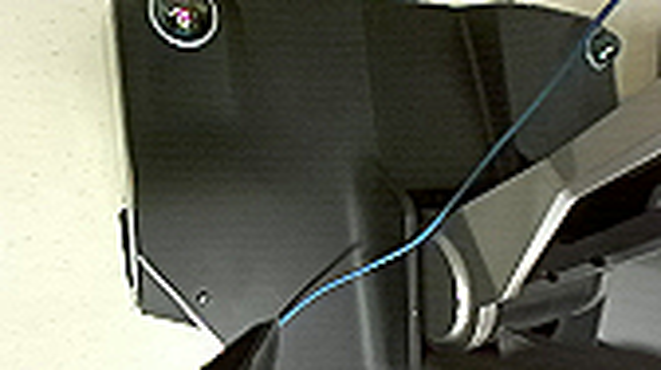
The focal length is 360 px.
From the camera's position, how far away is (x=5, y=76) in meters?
0.47

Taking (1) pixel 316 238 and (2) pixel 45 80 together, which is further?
(2) pixel 45 80

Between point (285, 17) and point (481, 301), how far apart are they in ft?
0.97

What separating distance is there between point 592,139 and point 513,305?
0.506 ft

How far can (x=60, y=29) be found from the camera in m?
0.49

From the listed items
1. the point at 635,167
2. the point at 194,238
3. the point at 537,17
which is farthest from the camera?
the point at 537,17

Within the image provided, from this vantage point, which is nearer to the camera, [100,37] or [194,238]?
[194,238]

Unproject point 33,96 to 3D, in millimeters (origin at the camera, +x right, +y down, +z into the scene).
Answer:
(-402, -120, 483)

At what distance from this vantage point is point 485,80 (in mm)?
455

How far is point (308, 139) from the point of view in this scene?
32.7cm

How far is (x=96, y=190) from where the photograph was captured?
1.689ft

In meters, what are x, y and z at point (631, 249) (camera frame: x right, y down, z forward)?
(0.176, 0.038, 0.208)

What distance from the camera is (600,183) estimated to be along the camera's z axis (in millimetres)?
207

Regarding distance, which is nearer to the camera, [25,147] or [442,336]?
[442,336]

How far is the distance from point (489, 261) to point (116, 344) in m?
0.55

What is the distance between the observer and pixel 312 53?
33.7cm

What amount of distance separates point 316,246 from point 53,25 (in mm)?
486

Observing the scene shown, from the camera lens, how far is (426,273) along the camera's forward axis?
0.31m

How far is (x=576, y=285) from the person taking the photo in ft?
1.08

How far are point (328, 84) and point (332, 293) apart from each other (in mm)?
193

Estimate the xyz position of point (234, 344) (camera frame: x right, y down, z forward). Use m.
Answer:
(-0.029, 0.048, 0.108)

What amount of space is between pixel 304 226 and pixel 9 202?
1.439 ft

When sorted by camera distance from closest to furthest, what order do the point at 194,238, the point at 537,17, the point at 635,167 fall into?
the point at 635,167, the point at 194,238, the point at 537,17
